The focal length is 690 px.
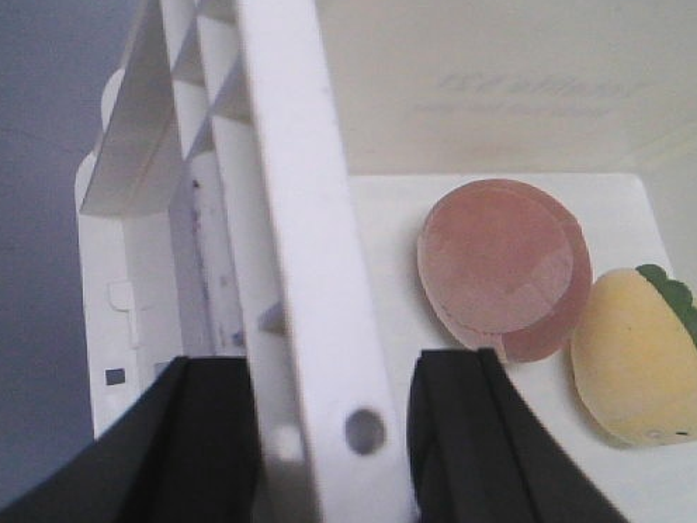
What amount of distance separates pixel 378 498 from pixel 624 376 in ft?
0.896

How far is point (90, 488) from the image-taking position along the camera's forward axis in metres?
0.074

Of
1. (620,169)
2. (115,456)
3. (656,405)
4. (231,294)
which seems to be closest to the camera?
(115,456)

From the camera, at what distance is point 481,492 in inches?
2.96

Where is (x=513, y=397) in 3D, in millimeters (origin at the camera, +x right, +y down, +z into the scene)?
(22, 18, 92)

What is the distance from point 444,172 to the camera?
1.291 feet

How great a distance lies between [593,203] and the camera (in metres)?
0.436

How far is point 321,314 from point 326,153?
0.93 inches

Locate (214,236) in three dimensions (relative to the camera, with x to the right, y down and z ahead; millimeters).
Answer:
(-24, -4, 122)

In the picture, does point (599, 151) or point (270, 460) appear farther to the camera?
point (599, 151)

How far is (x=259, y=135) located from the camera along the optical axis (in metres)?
0.095

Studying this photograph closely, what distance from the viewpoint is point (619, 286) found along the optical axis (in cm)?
35.3

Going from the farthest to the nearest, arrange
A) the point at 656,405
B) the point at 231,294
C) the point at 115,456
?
the point at 656,405, the point at 231,294, the point at 115,456

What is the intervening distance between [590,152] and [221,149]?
34.5cm

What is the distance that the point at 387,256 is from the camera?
368 mm

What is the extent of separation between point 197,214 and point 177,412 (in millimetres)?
49

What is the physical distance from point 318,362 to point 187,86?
78mm

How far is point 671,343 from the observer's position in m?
0.322

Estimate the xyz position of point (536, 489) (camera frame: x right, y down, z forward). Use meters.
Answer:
(0.020, 0.024, 0.076)

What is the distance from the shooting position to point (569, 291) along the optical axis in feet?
1.031

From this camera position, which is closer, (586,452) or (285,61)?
(285,61)
